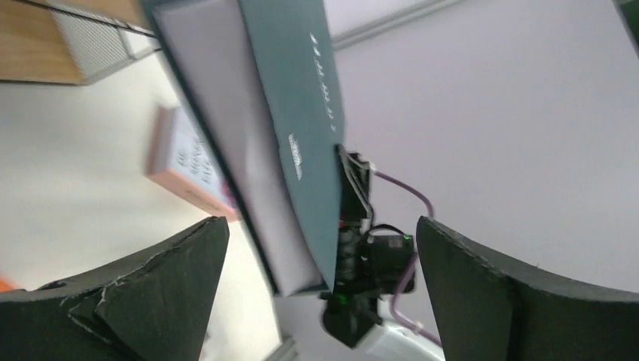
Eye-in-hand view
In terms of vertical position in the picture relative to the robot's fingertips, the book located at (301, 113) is further up.
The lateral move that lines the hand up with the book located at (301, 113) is 1.2 centimetres left.
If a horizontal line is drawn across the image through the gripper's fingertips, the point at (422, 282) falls below it.
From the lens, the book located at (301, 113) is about 19.5 centimetres away.
